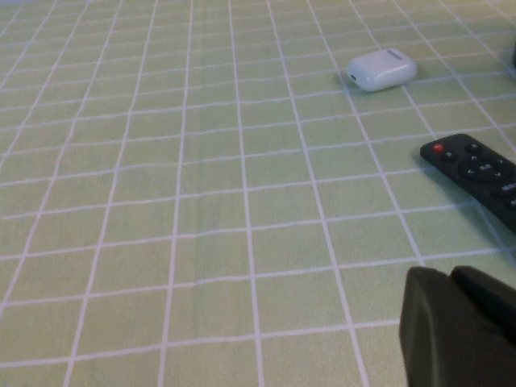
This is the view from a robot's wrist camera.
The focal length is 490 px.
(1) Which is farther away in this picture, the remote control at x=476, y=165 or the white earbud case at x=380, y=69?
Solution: the white earbud case
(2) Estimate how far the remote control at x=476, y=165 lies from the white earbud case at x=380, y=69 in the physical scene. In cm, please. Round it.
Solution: about 14 centimeters
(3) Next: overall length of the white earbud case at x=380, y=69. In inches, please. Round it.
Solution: about 2 inches
